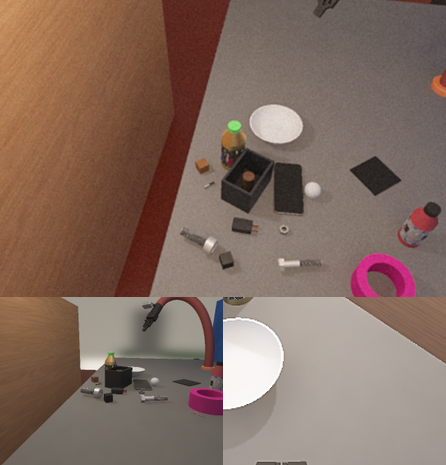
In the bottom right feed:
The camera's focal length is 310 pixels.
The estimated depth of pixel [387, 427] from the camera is 42.5cm.
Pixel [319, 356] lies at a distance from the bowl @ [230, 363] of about 13.5cm.
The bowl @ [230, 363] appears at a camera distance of 45.0cm.
